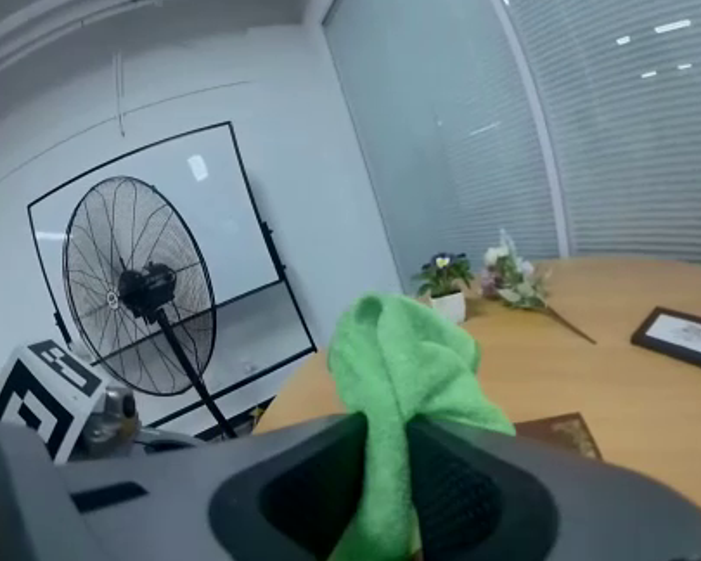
The book at (565, 435) lies at a distance from the cloth at (400, 362) of about 18.8 centimetres.
The surface at (606, 239) sits 52.1 centimetres from the camera.
A straight line from the surface at (601, 400) to the surface at (435, 47) would be 118.9 centimetres long.
Seen from the camera, the cloth at (400, 362) lies at a depth of 10.6 centimetres.
distance from the surface at (336, 504) to the surface at (327, 199) is roughly 163.0 centimetres
The vector from the surface at (606, 239) to the surface at (513, 352) has a length of 54.8 centimetres.
The depth of the book at (565, 435) is 15.3 centimetres.
